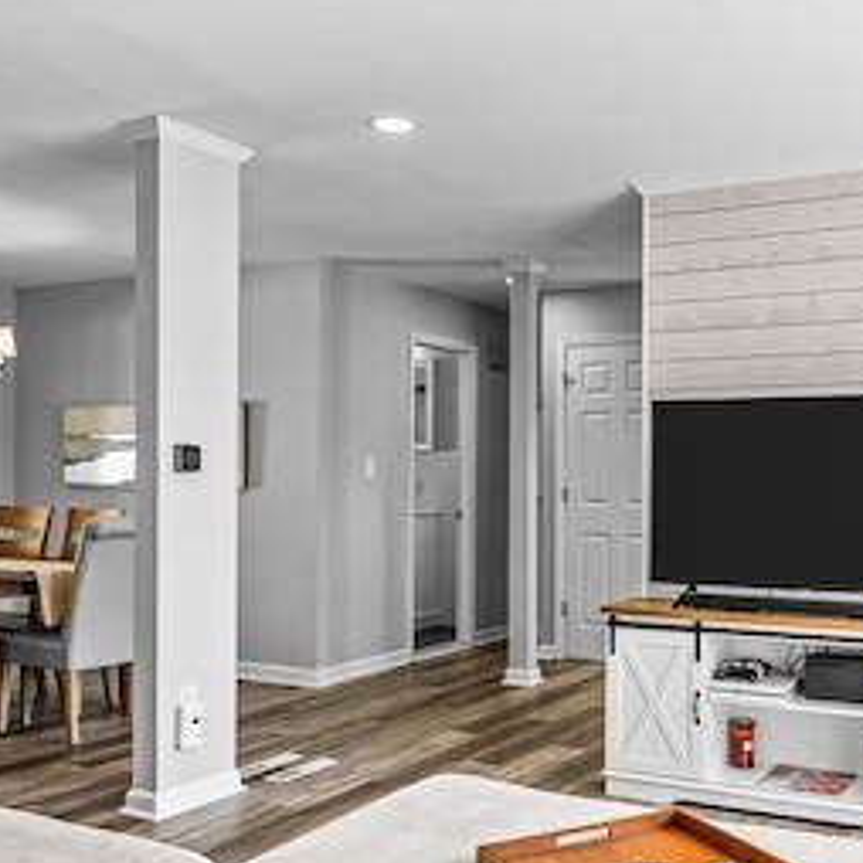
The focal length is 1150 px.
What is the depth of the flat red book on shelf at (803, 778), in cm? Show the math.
Edges: (761, 776), (852, 786)
Actual size: about 32.5 cm
Apparent size = sqrt((852 - 761)^2 + (786 - 776)^2) = 92 px
Distance = focal length * actual size / apparent size = 1150 * 32.5 / 92 = 406.2 cm
